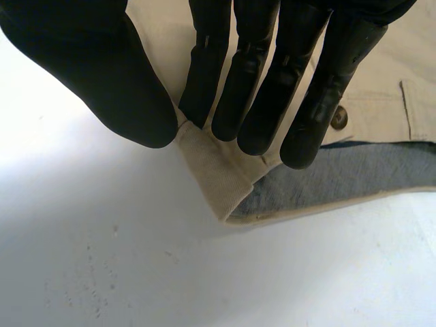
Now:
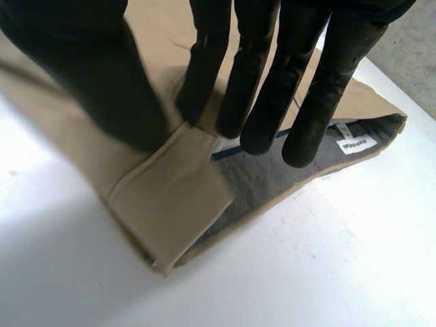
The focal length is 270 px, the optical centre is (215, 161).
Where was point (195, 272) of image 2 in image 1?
[280, 225]
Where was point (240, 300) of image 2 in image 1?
[308, 255]
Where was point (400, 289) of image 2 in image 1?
out of view
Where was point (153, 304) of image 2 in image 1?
[249, 237]
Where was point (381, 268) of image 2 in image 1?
out of view
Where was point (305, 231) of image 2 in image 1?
[377, 222]
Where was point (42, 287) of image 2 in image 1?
[187, 203]
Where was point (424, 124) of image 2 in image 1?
out of view
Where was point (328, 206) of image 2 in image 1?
[408, 207]
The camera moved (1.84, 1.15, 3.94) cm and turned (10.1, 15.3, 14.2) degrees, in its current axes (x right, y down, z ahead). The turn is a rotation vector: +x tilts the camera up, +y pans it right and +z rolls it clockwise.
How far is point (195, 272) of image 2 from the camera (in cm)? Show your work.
Same point in image 1: (280, 225)
Lens distortion: small
Without the rotation = (280, 225) rotated by (-10.1, -15.3, -14.2) degrees = (229, 265)
Parallax in x = 229 - 195 = 34 px
Pixels from centre = 229 - 215 = 14 px
Depth = (focal length * move right - pixels from centre * move ahead) / parallax = (270 * 1.84 - 14 * 3.94) / 34 = (496.8 - 55.16) / 34 = 441.64 / 34 = 13.0 cm
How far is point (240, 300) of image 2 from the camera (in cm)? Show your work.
Same point in image 1: (308, 255)
Lens distortion: small
Without the rotation = (308, 255) rotated by (-10.1, -15.3, -14.2) degrees = (263, 286)
Parallax in x = 263 - 240 = 23 px
Pixels from centre = 263 - 215 = 48 px
Depth = (focal length * move right - pixels from centre * move ahead) / parallax = (270 * 1.84 - 48 * 3.94) / 23 = (496.8 - 189.12) / 23 = 307.68 / 23 = 13.4 cm
